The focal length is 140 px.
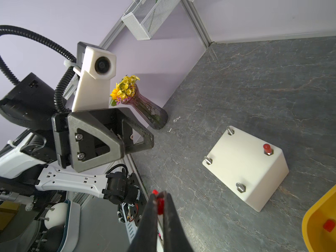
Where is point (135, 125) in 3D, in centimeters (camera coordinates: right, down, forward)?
(-3.8, 0.0, 16.2)

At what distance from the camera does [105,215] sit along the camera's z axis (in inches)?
24.49

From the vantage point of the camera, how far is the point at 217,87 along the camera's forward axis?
23.04 inches

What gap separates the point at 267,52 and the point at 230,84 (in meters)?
0.153

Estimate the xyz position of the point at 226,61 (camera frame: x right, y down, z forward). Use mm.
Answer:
(251, -264, 629)

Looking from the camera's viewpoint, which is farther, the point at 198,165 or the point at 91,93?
the point at 198,165

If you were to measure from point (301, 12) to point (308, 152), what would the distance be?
39.7cm

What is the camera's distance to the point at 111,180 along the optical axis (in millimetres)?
476

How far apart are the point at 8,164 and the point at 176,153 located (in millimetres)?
452

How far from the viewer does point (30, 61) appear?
0.481m

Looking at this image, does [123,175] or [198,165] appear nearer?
[198,165]

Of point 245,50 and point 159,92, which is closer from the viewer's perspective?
point 245,50

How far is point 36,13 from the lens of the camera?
445 mm

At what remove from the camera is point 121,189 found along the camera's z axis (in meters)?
0.472

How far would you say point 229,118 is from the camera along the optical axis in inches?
19.07

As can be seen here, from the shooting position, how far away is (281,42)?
0.502m

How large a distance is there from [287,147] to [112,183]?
1.632 feet
